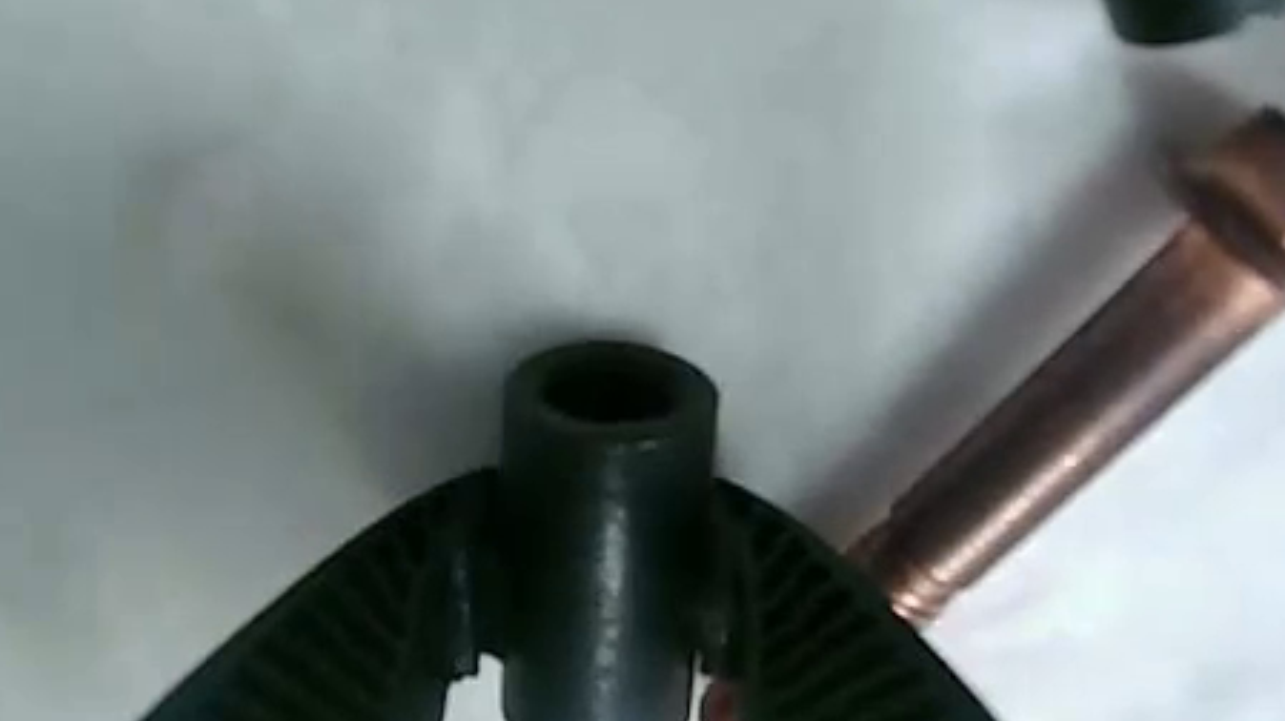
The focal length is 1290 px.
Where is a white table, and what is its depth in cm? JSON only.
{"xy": [133, 84], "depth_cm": 13.6}
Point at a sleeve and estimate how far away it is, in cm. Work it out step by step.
Position in the image: (605, 484)
Endpoints: (498, 549), (709, 563)
Span in pixels = √((709 − 498)² + (563 − 549)²) = 211 px
True span ≈ 2.1 cm
Distance = focal length × true span / span in pixels = 1290 × 2.1 / 211 = 12.8 cm
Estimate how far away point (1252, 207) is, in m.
0.12
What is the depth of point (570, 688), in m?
0.13
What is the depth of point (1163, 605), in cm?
15.5
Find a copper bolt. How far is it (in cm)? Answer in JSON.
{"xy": [1134, 384], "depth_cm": 12.8}
